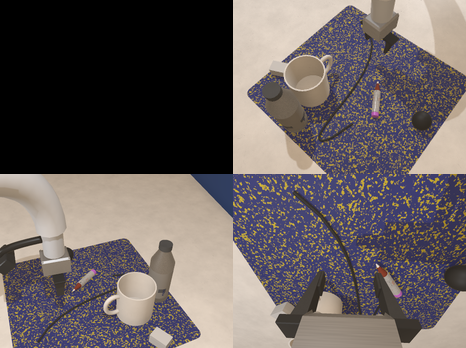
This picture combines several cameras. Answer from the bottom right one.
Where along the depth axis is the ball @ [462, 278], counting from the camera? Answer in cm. Depth: 17.7 centimeters.
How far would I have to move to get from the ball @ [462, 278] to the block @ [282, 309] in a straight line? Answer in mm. I get 340 millimeters.
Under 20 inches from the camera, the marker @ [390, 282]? yes
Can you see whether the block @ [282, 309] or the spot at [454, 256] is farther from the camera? The block @ [282, 309] is the farther one.
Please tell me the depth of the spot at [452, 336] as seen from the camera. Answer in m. The spot at [452, 336] sits about 0.352 meters away.
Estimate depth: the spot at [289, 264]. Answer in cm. That's 21.5 centimeters.
